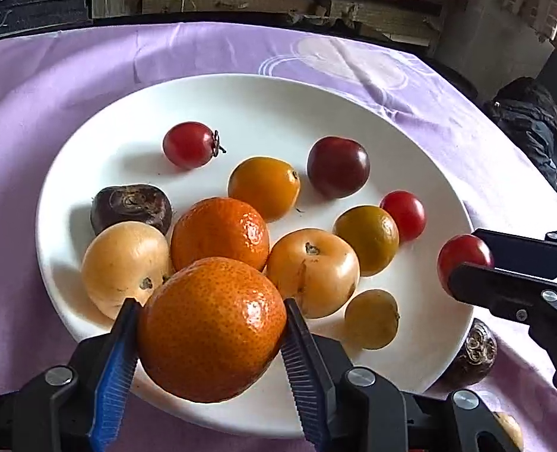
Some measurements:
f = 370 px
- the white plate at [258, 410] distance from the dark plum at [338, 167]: 14.8 cm
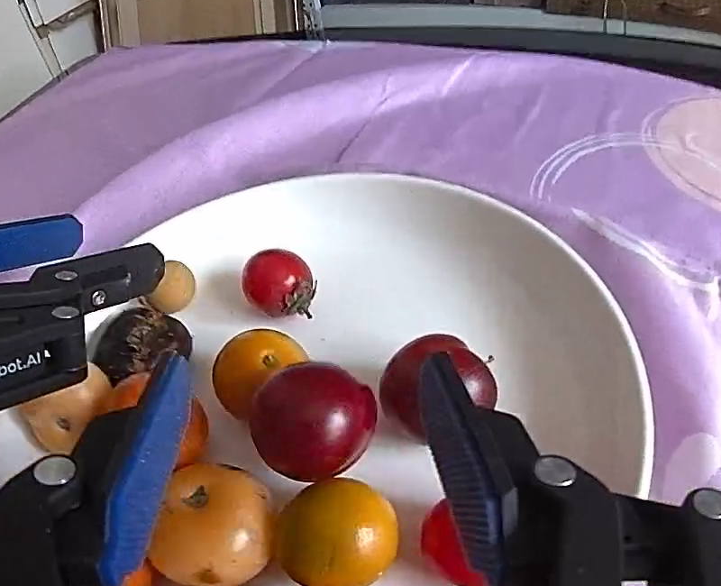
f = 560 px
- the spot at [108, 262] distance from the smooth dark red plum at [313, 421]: 8.6 cm
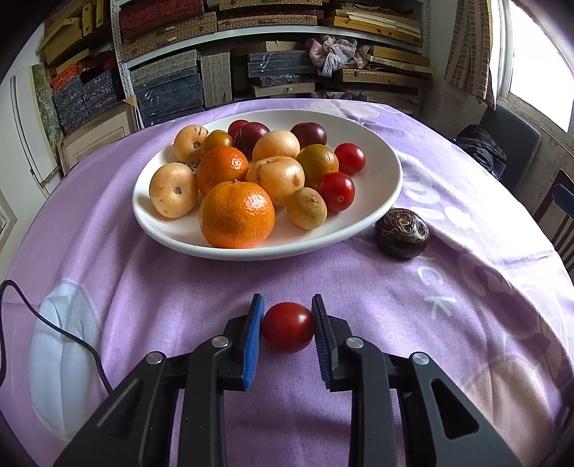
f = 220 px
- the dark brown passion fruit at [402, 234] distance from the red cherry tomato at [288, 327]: 10.1 cm
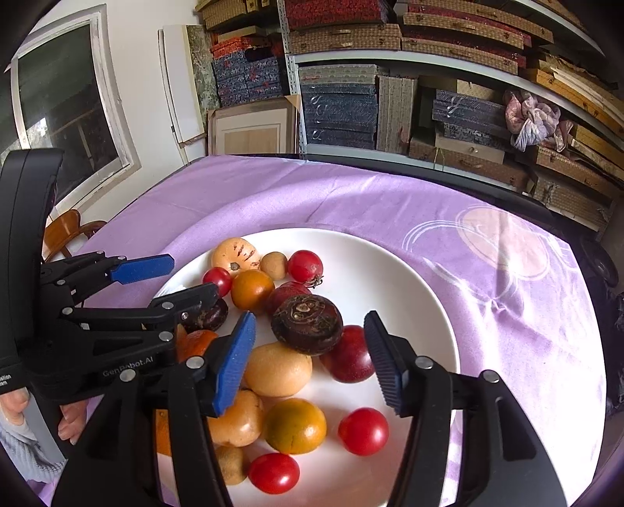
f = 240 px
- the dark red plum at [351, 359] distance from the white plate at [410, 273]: 7.8 cm
